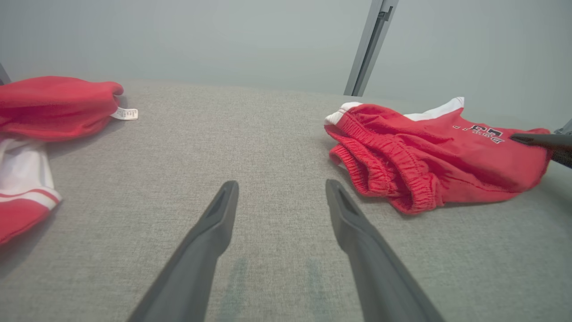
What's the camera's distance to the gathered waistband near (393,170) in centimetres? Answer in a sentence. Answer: The range from the camera to the gathered waistband near (393,170) is 18.4 cm.
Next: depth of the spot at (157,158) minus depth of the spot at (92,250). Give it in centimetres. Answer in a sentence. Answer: Along the optical axis, the spot at (157,158) lies beyond the spot at (92,250) by 6.6 cm.
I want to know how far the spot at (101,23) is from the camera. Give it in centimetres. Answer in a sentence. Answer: In this image, the depth of the spot at (101,23) is roughly 50.1 cm.
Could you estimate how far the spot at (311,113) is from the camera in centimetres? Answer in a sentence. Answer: In this image, the depth of the spot at (311,113) is roughly 31.3 cm.
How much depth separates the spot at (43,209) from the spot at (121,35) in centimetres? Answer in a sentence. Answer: In this image, the spot at (121,35) is behind the spot at (43,209) by roughly 38.4 cm.
